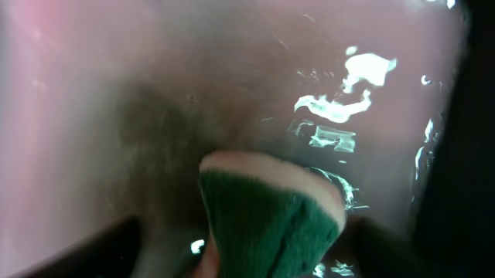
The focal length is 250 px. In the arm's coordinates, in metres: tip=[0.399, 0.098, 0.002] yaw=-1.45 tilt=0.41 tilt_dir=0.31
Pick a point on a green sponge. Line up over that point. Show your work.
Green sponge: pixel (275, 232)
Where the gripper would land: (245, 228)
Gap right in the picture ≈ 0.011 m
Gap up in the picture ≈ 0.007 m
Picture right, in the arm's axes = (cos(yaw), sin(yaw)) = (cos(-1.45), sin(-1.45)) = (0.121, -0.993)
Picture up, in the arm's axes = (-sin(yaw), cos(yaw)) = (0.993, 0.121)
Move = gap right × picture right + gap up × picture up = 0.011 × (0.121, -0.993) + 0.007 × (0.993, 0.121) = (0.008, -0.010) m
Goal = tip + move = (0.399, 0.098) + (0.008, -0.010) = (0.407, 0.088) m
Distance to move = √(0.008² + (-0.010)²) = 0.013 m
Lined up before the move (within 0.02 m)? 0.013 < 0.02, so yes
